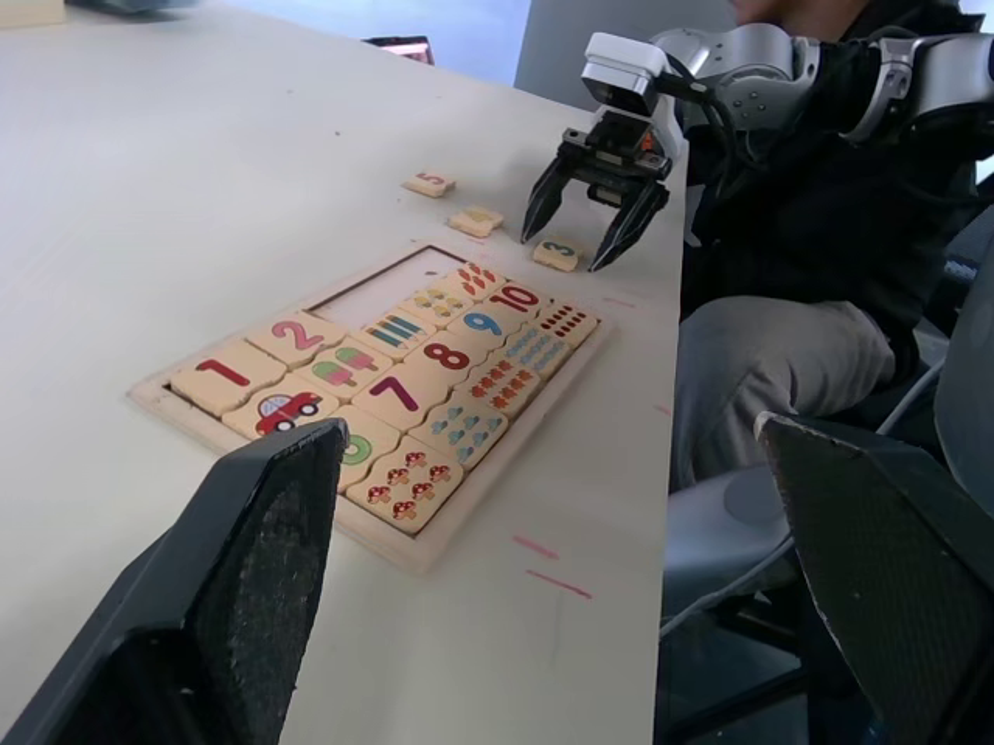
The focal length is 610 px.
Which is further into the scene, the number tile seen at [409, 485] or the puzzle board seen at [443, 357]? The puzzle board is deeper.
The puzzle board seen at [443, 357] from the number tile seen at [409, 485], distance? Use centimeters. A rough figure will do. They're about 8 cm apart.
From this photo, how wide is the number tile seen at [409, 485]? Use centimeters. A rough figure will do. About 3 cm.
